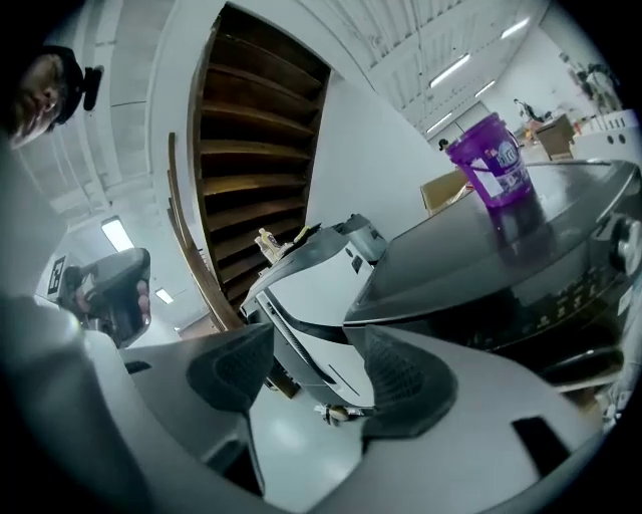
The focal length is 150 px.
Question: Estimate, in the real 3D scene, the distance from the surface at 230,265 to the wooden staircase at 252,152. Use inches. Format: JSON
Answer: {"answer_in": 42}

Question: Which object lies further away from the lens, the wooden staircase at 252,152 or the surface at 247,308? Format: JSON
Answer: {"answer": "wooden staircase at 252,152"}

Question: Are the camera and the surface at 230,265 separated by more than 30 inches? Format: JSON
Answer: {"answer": true}

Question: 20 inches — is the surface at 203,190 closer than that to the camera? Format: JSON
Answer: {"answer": false}

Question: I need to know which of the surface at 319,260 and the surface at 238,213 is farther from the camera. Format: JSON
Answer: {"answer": "surface at 238,213"}

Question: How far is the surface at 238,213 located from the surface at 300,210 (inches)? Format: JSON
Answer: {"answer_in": 34}

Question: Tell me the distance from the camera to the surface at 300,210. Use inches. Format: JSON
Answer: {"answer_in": 75}

